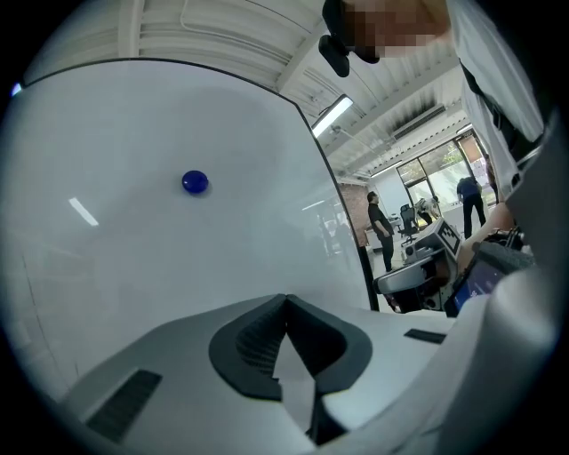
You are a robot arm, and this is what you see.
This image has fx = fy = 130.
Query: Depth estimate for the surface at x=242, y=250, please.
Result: ~160 millimetres.
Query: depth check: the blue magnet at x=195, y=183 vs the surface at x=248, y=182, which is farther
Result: The surface at x=248, y=182.
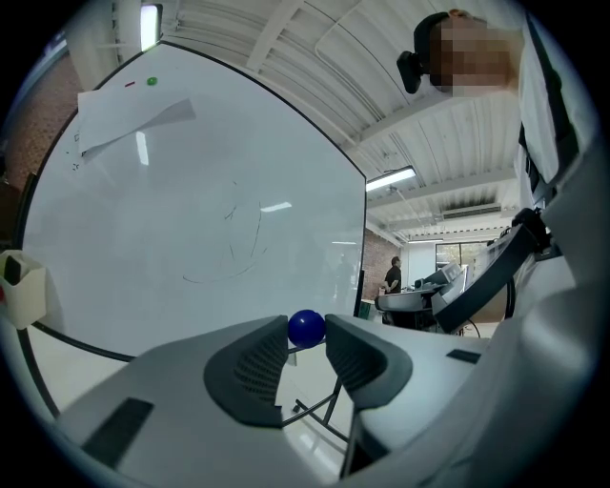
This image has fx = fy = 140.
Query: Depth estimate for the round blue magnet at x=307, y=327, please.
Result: ~100 millimetres.
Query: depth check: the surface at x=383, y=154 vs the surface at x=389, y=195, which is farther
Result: The surface at x=389, y=195.
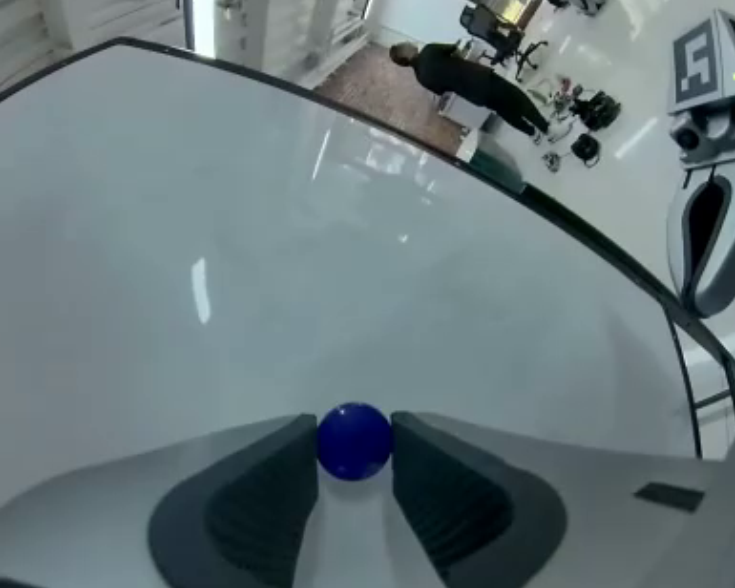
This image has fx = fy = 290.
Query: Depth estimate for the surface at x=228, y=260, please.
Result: ~159 millimetres.
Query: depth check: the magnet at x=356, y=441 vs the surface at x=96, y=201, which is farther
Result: The surface at x=96, y=201.
